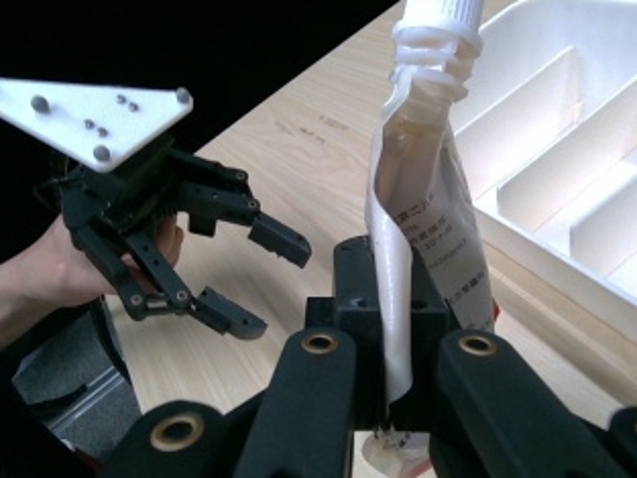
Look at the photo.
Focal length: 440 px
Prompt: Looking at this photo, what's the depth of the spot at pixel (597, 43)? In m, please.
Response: 0.275 meters

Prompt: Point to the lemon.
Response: The camera can't see the lemon from here.

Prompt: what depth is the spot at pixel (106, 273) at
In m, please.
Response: 0.233 meters

